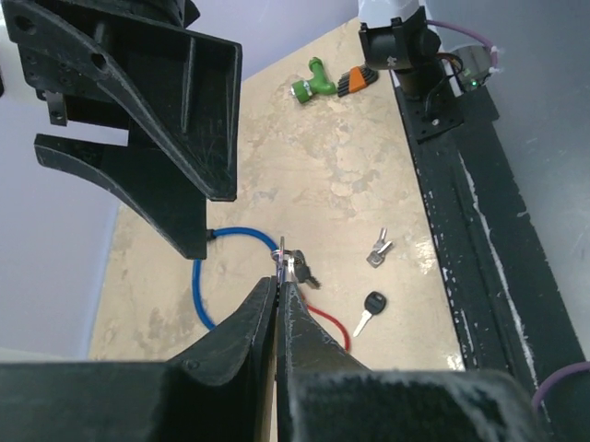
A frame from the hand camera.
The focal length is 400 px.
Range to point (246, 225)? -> Approx. 0.707m
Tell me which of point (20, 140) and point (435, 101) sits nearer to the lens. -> Point (435, 101)
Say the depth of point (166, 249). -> Approx. 0.801m
